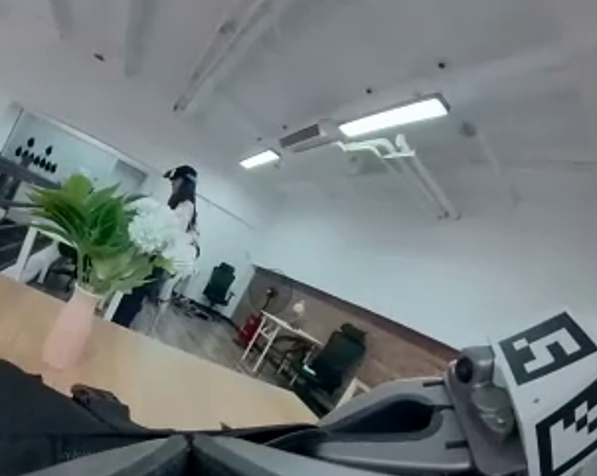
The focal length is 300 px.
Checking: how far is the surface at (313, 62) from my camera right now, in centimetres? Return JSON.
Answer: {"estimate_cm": 331.8}
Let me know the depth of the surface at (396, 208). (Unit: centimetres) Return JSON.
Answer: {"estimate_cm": 426.8}
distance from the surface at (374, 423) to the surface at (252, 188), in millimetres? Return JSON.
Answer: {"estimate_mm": 6251}
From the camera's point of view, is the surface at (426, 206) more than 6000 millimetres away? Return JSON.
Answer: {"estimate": false}
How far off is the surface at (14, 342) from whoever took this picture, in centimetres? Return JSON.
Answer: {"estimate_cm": 27.8}
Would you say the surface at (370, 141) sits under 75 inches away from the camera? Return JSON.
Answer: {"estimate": false}
